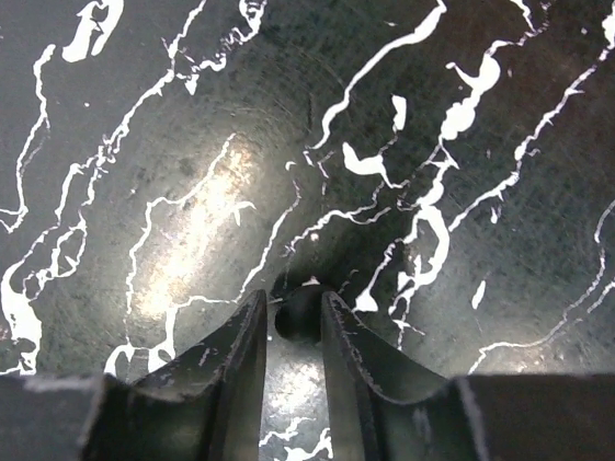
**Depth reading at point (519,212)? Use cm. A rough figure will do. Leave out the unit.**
15

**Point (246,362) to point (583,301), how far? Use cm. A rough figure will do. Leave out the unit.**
12

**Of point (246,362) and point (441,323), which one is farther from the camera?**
point (441,323)

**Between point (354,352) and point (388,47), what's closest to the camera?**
point (354,352)

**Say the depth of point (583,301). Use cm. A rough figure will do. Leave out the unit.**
15

